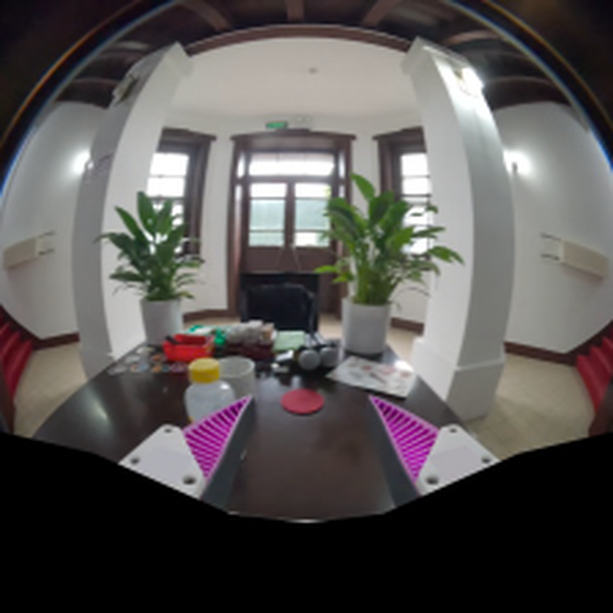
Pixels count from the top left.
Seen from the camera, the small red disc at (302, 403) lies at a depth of 464 millimeters.
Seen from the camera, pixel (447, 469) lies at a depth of 61 millimeters.
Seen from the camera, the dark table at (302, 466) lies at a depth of 295 millimeters.
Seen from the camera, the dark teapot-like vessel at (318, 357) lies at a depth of 592 millimeters.
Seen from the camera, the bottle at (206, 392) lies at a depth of 249 millimeters.
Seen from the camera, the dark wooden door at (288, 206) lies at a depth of 3568 millimeters.
